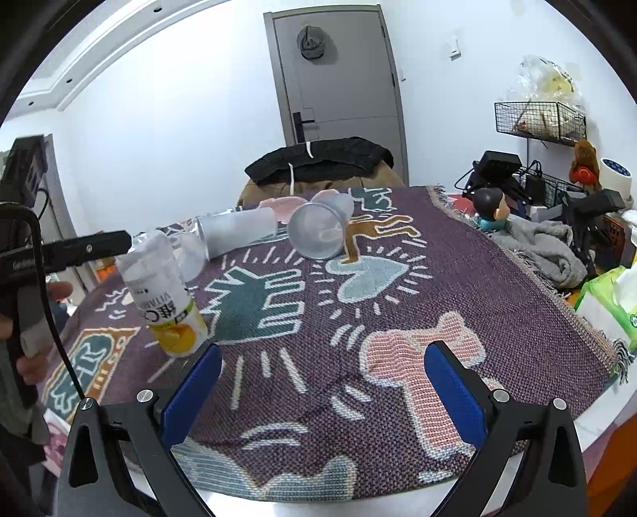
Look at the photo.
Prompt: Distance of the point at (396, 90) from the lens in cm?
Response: 139.0 cm

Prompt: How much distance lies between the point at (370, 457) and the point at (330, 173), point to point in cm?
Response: 76.8 cm

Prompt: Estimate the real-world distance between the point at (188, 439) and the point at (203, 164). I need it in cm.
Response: 197.1 cm

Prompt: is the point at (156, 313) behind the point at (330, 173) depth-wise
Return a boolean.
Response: False

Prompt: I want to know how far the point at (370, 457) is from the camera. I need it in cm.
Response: 12.8 cm

